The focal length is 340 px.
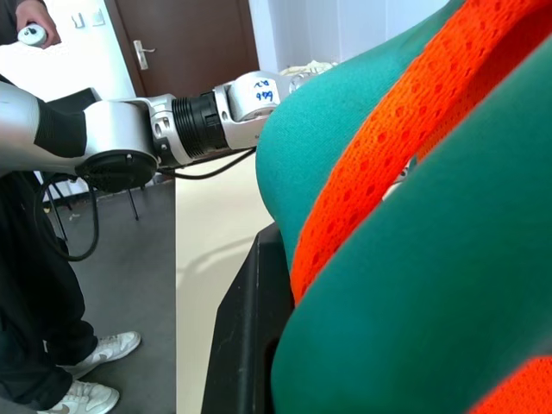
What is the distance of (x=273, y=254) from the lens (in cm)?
7.3

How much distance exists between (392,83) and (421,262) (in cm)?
3.5

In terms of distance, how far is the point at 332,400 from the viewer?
5.2cm

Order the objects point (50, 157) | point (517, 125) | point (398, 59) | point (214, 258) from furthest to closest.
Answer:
point (214, 258)
point (50, 157)
point (398, 59)
point (517, 125)

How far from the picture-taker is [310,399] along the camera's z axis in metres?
0.053

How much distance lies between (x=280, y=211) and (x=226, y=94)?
0.837 ft

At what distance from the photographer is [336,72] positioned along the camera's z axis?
0.072 meters

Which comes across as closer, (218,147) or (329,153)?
(329,153)

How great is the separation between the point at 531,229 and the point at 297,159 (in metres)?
0.040

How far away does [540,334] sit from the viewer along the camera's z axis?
4.6cm

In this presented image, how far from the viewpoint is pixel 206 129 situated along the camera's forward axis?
0.306m

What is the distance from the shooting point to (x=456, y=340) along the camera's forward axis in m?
0.047

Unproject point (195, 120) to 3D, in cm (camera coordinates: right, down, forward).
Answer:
(-6.8, -7.7, 30.4)

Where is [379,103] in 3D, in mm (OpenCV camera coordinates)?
(18, -17, 56)

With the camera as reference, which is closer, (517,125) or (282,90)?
(517,125)

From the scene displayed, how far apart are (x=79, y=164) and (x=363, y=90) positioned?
29.1 centimetres

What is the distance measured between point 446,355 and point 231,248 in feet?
1.244

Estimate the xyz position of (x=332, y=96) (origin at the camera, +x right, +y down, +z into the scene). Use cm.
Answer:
(1.2, -2.2, 6.8)

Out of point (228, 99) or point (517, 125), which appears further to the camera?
point (228, 99)

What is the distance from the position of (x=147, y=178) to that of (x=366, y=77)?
0.283m

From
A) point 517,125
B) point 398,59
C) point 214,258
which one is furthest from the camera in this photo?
point 214,258

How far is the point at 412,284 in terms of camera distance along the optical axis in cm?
4.7

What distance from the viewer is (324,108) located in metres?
0.068
